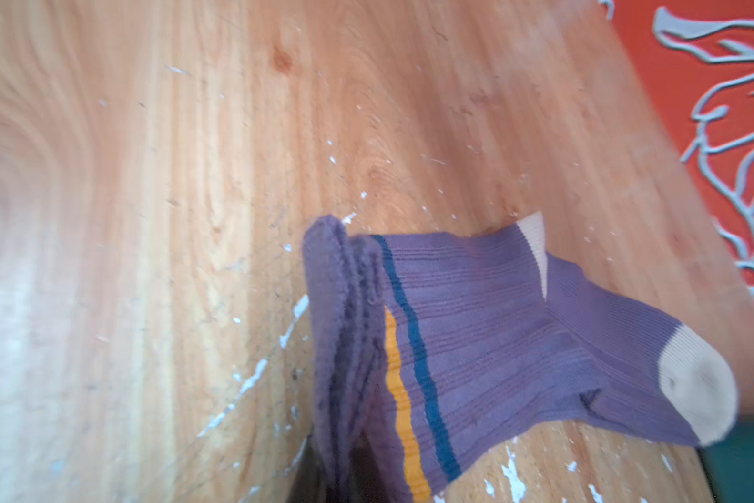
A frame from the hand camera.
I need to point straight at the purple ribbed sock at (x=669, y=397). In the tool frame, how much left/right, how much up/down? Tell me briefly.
You'd move 22 cm right and 9 cm down.

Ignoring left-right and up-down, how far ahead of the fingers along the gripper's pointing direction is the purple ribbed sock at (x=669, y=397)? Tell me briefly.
It's 8 cm.

